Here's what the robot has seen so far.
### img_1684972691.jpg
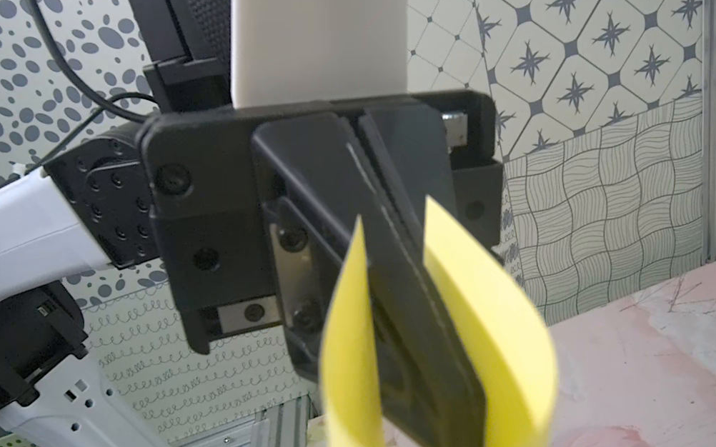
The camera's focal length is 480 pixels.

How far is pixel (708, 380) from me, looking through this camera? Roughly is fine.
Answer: Pixel (708, 380) sits about 54 cm away.
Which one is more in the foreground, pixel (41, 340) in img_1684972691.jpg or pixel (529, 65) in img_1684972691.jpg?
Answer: I'd say pixel (41, 340) in img_1684972691.jpg.
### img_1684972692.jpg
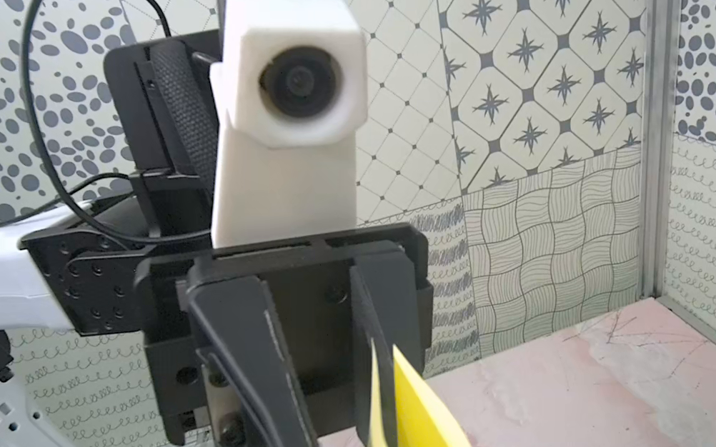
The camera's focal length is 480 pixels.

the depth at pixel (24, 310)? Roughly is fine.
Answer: That's 29 cm.
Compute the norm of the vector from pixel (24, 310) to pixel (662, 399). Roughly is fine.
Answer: Close to 70 cm.
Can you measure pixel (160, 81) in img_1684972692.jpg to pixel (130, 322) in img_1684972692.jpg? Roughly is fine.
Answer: Looks like 11 cm.
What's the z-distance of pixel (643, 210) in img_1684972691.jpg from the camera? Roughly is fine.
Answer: Roughly 73 cm from the viewpoint.
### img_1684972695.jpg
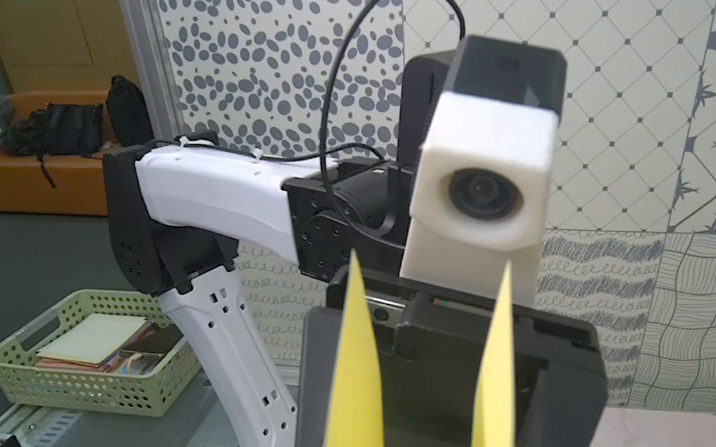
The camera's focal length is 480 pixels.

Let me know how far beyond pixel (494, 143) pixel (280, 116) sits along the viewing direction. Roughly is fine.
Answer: I'd say 58 cm.
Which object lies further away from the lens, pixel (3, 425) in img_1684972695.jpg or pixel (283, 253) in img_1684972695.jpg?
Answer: Pixel (3, 425) in img_1684972695.jpg is further away.
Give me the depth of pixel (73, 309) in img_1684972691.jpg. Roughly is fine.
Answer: The camera is 43 cm from pixel (73, 309) in img_1684972691.jpg.
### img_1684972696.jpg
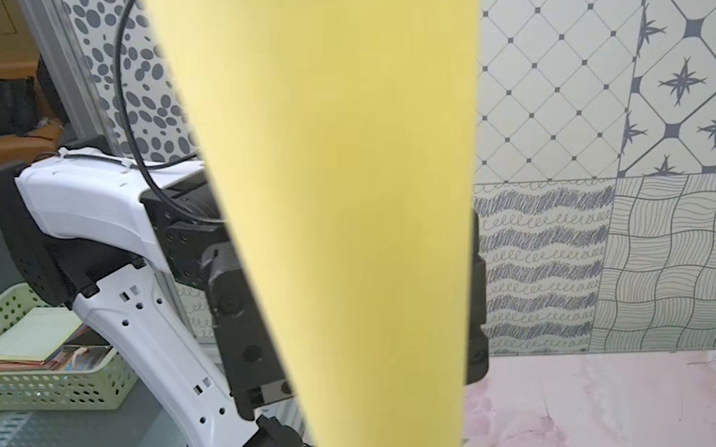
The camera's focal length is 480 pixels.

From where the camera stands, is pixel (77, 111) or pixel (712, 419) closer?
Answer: Pixel (712, 419), by the look of it.
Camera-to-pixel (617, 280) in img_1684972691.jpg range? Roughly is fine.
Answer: 77 cm or so.
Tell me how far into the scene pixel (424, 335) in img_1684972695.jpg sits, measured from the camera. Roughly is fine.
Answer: 16 cm.
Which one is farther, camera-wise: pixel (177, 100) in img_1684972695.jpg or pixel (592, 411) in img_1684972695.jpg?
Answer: It's pixel (177, 100) in img_1684972695.jpg.
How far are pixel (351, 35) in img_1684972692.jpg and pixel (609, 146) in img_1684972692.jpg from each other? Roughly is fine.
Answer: They're about 73 cm apart.
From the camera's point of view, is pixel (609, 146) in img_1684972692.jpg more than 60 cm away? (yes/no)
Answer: Yes
